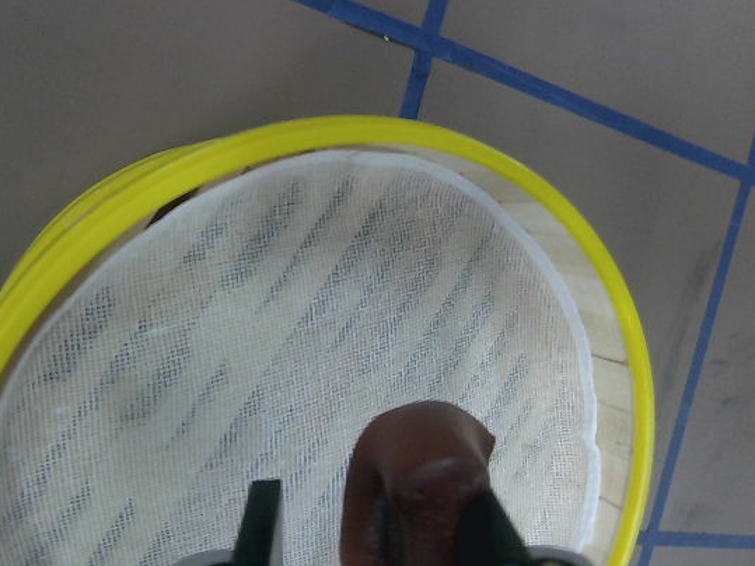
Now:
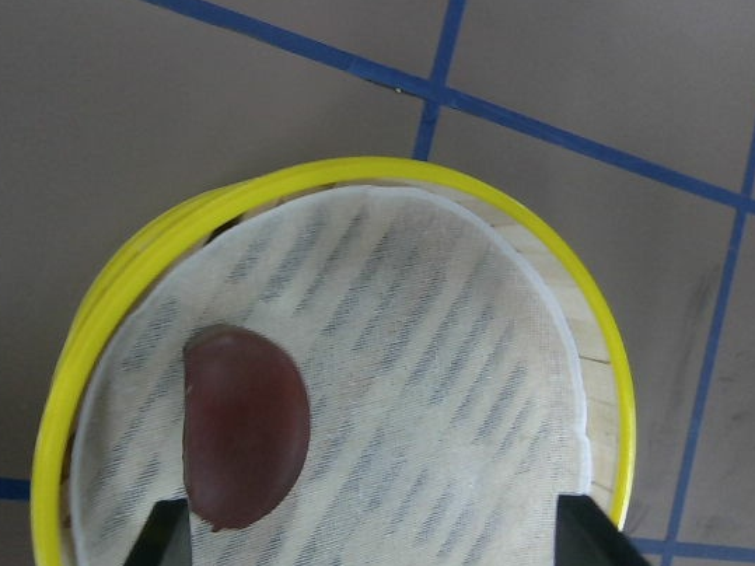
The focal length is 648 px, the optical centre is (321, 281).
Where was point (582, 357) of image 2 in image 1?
[594, 356]
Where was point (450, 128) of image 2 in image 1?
[442, 84]
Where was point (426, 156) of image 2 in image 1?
[416, 116]
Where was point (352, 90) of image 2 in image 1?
[333, 36]
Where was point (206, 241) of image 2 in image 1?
[151, 221]
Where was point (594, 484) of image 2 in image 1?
[602, 498]
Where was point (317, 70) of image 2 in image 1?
[292, 11]
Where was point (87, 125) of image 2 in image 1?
[13, 68]
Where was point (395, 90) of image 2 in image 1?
[383, 38]
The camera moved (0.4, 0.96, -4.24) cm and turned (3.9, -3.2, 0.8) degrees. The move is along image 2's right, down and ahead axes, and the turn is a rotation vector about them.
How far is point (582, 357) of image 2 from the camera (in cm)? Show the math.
Match in image 1: (594, 356)
Lens distortion: small
Corrected for the turn = (594, 356) rotated by (-3.9, 3.2, -0.8) degrees = (642, 399)
Disparity in x = 642 − 582 = 60 px
Pixels from centre = 642 − 321 = 321 px
Depth = (focal length × move right − pixels from centre × move ahead) ÷ disparity = (648 × 0.4 − 321 × (-4.24)) ÷ 60 = (259.2 − (-1361.04)) ÷ 60 = 1620.24 ÷ 60 = 27.0 cm
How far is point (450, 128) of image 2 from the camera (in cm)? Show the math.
Match in image 1: (442, 84)
Lens distortion: small
Corrected for the turn = (442, 84) rotated by (-3.9, 3.2, -0.8) degrees = (475, 127)
Disparity in x = 475 − 450 = 25 px
Pixels from centre = 475 − 321 = 154 px
Depth = (focal length × move right − pixels from centre × move ahead) ÷ disparity = (648 × 0.4 − 154 × (-4.24)) ÷ 25 = (259.2 − (-652.96)) ÷ 25 = 912.16 ÷ 25 = 36.5 cm
